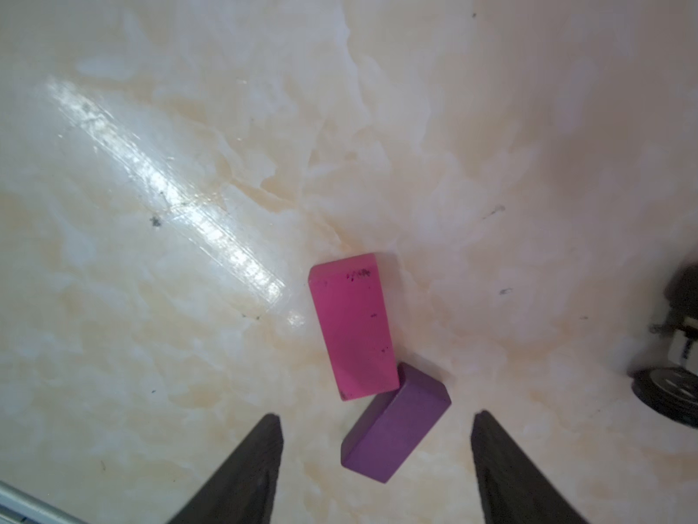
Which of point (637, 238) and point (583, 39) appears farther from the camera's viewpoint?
point (637, 238)

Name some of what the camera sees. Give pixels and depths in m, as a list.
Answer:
- magenta block (355, 327): 0.126 m
- bench (139, 318): 0.139 m
- purple block (394, 424): 0.145 m

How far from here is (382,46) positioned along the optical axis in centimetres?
10.6

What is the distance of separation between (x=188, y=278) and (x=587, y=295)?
19.1 cm

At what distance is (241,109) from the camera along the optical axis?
0.112 meters

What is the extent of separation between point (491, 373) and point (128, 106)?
0.195 meters

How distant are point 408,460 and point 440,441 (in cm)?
2.2

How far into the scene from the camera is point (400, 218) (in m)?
0.126

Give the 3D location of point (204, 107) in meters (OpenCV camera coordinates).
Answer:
(-0.052, -0.053, 0.112)

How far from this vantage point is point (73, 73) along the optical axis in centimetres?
10.9

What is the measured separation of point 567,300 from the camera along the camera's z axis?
140mm

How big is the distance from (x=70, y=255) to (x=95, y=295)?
18 millimetres

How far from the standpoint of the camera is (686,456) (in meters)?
0.179

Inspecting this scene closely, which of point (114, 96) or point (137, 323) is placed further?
point (137, 323)

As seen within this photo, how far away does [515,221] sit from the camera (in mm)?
127

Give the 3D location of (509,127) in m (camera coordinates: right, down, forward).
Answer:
(0.066, -0.051, 0.115)

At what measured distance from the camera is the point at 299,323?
14.2 centimetres
